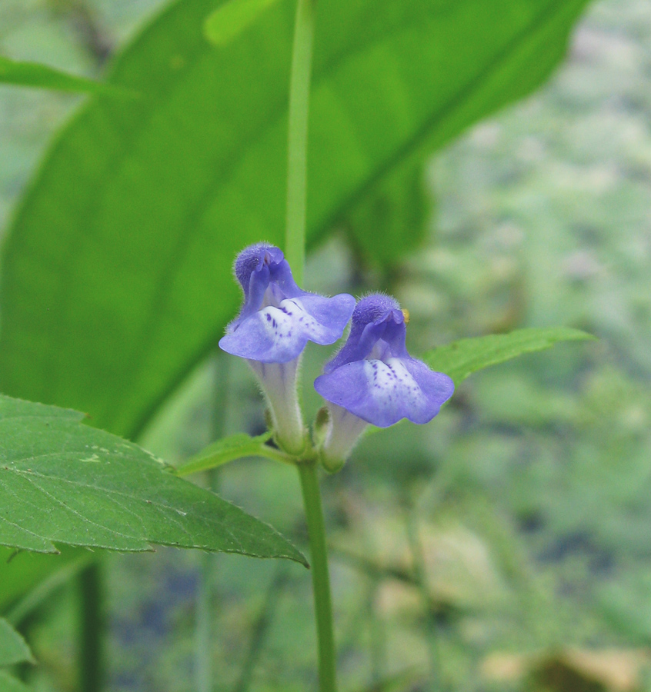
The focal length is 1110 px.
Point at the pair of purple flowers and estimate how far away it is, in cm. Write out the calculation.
Pixel: (344, 377)
Endpoints: (235, 275), (427, 420)
Size in the image = sqrt((427 - 235)**2 + (420 - 275)**2) = 241 px
True size ~ 2.3 cm
Distance from the camera = focal length * true size / size in the image = 1110 * 2.3 / 241 = 10.6 cm
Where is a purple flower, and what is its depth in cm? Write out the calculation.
Pixel: (281, 332)
Endpoints: (272, 246), (292, 452)
Size in the image = sqrt((292 - 272)**2 + (452 - 246)**2) = 207 px
True size ~ 2.0 cm
Distance from the camera = focal length * true size / size in the image = 1110 * 2.0 / 207 = 10.7 cm
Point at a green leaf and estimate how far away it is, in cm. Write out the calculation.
Pixel: (495, 350)
Endpoints: (427, 364), (590, 334)
Size in the image = sqrt((590 - 427)**2 + (364 - 334)**2) = 166 px
True size ~ 1.7 cm
Distance from the camera = focal length * true size / size in the image = 1110 * 1.7 / 166 = 11.4 cm
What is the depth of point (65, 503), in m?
0.09
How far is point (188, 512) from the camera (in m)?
0.10
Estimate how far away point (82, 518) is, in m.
0.09
